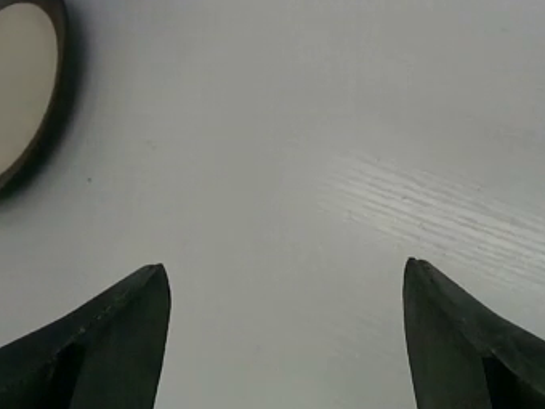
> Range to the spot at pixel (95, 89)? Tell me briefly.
That's 51.9 centimetres.
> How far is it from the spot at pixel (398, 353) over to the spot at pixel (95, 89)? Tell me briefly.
About 33.1 centimetres, straight-line.
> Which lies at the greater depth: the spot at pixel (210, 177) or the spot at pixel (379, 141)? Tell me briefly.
The spot at pixel (210, 177), I'd say.
